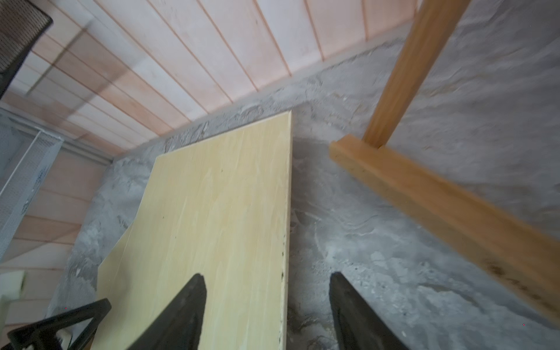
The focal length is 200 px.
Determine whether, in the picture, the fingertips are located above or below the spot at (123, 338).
above
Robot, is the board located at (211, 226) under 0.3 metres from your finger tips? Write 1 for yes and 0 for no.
1
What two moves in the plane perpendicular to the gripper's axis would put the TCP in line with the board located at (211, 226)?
left: 0.077 metres / down: 0.082 metres
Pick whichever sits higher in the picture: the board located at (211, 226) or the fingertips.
the board located at (211, 226)
